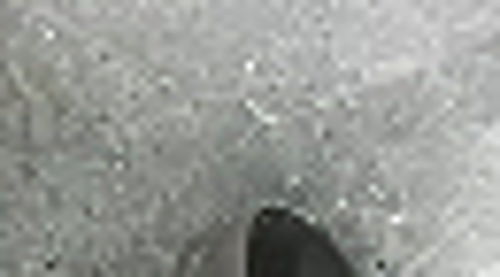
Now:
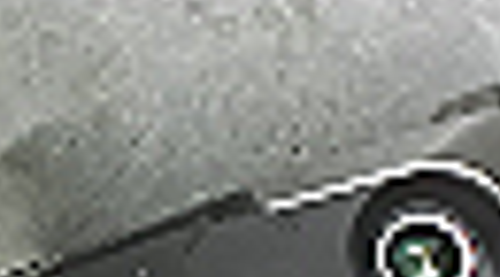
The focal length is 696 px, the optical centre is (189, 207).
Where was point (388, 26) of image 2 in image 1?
[144, 109]
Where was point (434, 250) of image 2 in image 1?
out of view
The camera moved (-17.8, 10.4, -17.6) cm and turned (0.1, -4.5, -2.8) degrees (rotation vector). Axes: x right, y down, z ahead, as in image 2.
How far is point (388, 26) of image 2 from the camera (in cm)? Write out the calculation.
Same point in image 1: (144, 109)
Lens distortion: small
With the camera's turn undone = (144, 109) rotated by (-0.1, 4.5, 2.8) degrees = (204, 110)
Parallax in x = 204 - 388 = -184 px
Pixels from centre = 204 - 189 = 15 px
Depth = (focal length × move right - pixels from centre × move ahead) / parallax = (696 × (-17.8) - 15 × (-17.6)) / (-184) = (-12388.8 - (-264)) / (-184) = -12124.8 / (-184) = 65.9 cm
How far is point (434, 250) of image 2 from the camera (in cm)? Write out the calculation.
Same point in image 1: out of view, so can't triangulate
Depth ≈ 38.6 cm
